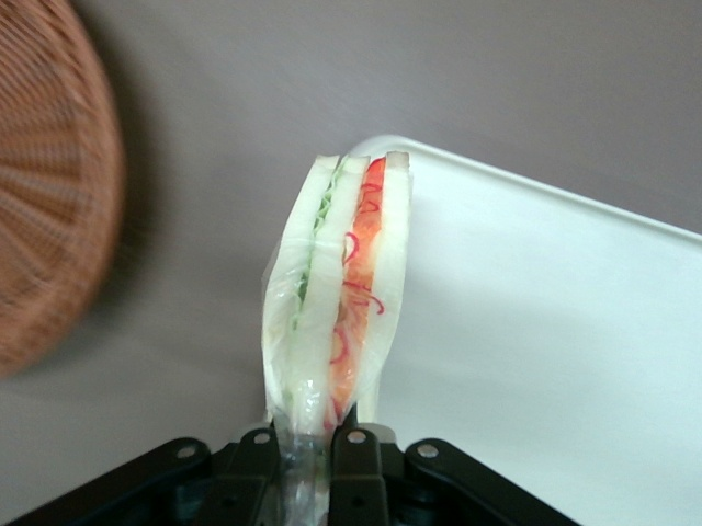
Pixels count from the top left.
pixel (192,192) observed depth ... 0.288 m
less depth (the sandwich at (333,296) vs the reddish-brown wicker basket at (49,186)) ... the sandwich
closer to camera (pixel (664,204) vs pixel (43,27)) ... pixel (43,27)
depth of pixel (259,458) ... 0.107 m
pixel (597,494) camera range ... 0.310 m
pixel (421,212) distance from lens ... 0.283 m
d(the reddish-brown wicker basket at (49,186), pixel (259,458)) ... 0.265 m
